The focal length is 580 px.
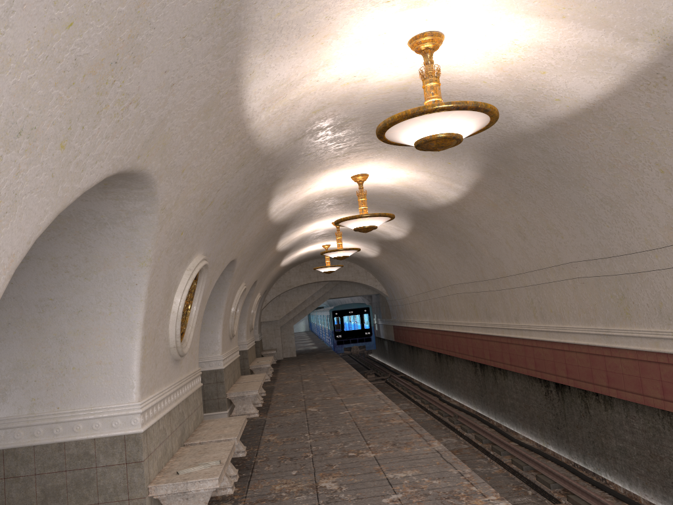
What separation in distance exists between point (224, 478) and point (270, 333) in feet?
61.9

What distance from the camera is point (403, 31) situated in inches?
184

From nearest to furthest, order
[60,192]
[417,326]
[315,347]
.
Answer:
[60,192]
[417,326]
[315,347]

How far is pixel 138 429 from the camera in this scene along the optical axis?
4998mm

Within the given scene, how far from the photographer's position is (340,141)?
7359mm

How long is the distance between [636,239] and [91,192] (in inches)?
226

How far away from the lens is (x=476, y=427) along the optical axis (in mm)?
12091

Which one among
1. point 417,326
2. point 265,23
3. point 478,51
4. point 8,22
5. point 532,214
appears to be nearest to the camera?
point 8,22

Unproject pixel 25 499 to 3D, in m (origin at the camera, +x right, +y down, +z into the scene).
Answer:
(-2.61, 2.07, 4.88)

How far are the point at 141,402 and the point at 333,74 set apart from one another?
330 centimetres

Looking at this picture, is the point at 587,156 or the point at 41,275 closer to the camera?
the point at 41,275

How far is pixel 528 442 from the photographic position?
11.1 meters

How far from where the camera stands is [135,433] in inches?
197

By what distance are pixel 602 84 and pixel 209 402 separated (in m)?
8.57

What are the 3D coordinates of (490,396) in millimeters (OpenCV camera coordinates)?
(3507, 3268, 13262)

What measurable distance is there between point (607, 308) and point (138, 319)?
598cm

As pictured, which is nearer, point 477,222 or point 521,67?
point 521,67

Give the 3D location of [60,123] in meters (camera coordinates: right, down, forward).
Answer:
(-1.20, -0.56, 2.52)

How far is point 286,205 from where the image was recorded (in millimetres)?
9839

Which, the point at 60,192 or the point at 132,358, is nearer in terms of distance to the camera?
the point at 60,192

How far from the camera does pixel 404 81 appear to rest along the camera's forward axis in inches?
227

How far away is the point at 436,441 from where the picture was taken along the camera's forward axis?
25.1ft

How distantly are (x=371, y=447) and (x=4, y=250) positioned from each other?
20.0 feet
